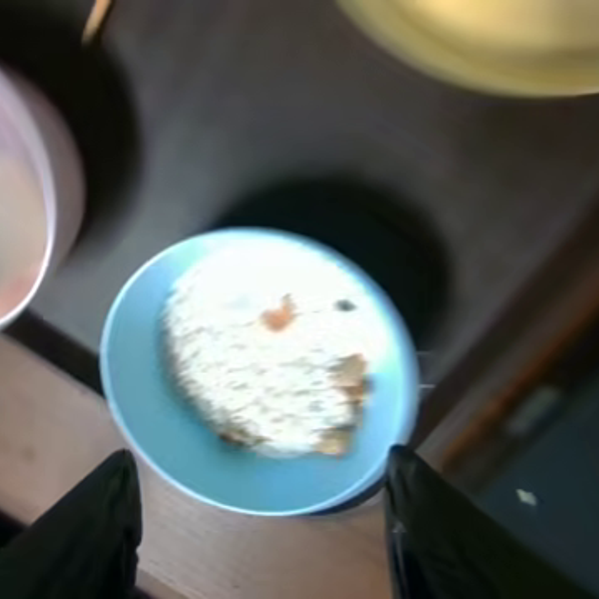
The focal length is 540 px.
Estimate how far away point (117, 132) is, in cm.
23.2
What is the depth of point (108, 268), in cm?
25.3
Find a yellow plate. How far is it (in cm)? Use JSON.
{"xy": [509, 47], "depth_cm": 18.7}
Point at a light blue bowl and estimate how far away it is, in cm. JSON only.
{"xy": [250, 483], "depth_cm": 23.9}
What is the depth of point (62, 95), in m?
0.232
